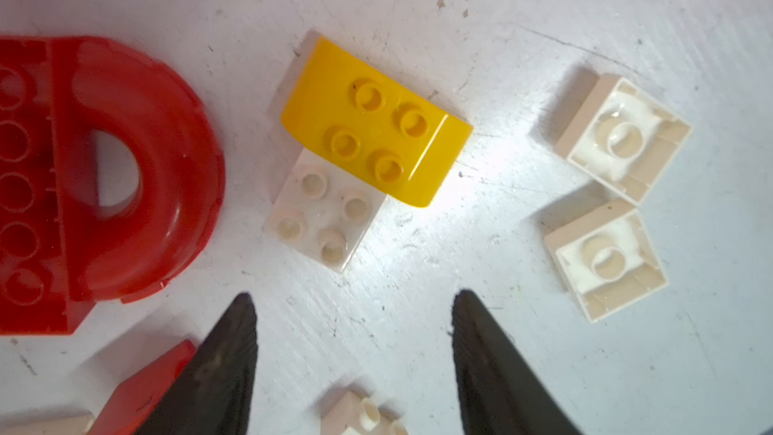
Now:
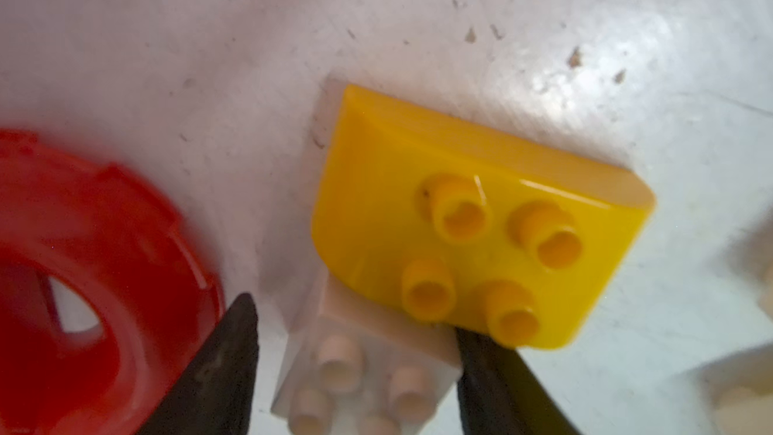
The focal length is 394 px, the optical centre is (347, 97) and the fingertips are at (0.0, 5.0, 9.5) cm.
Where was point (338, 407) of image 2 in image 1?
[310, 210]
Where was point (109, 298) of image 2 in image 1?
[153, 149]
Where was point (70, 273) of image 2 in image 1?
[128, 131]
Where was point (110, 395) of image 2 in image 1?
[141, 233]
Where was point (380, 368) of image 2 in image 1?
[338, 182]
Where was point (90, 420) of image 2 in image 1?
[118, 258]
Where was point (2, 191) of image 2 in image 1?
[90, 72]
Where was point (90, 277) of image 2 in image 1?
[141, 135]
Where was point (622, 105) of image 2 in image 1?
[468, 30]
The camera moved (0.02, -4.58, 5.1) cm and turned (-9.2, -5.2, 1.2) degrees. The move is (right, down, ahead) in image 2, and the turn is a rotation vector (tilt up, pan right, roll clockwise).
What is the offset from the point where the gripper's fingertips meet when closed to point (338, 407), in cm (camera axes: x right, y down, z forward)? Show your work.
Same point in image 1: (310, 210)
Lens distortion: small
With the camera's turn undone = (310, 210) rotated by (9.2, 5.2, -1.2) degrees = (348, 144)
Shift in y = 144 − 407 = -263 px
Pixels from centre = 144 − 97 = 47 px
Depth = (focal length × move down − pixels from centre × move ahead) / shift = (394 × (-4.58) − 47 × 5.1) / (-263) = (-1804.52 − 239.7) / (-263) = -2044.22 / (-263) = 7.8 cm
Right of the camera ≈ -0.2 cm
Down from the camera ≈ 5.7 cm
Offset = (right, down, depth) − fingertips = (-0.2, 5.7, 7.8) − (0.0, 5.0, 9.5) = (-0.2, 0.7, -1.7) cm
Between the fingers? yes
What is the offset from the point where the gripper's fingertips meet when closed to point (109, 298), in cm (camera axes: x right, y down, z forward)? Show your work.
Same point in image 1: (153, 149)
Lens distortion: small
With the camera's turn undone = (153, 149) rotated by (9.2, 5.2, -1.2) degrees = (198, 88)
Shift in y = 88 − 298 = -210 px
Pixels from centre = 88 − 97 = -9 px
Depth = (focal length × move down − pixels from centre × move ahead) / shift = (394 × (-4.58) − (-9) × 5.1) / (-210) = (-1804.52 − (-45.9)) / (-210) = -1758.62 / (-210) = 8.4 cm
Right of the camera ≈ -5.1 cm
Down from the camera ≈ 4.0 cm
Offset = (right, down, depth) − fingertips = (-5.1, 4.0, 8.4) − (0.0, 5.0, 9.5) = (-5.1, -1.0, -1.1) cm
Between the fingers? no
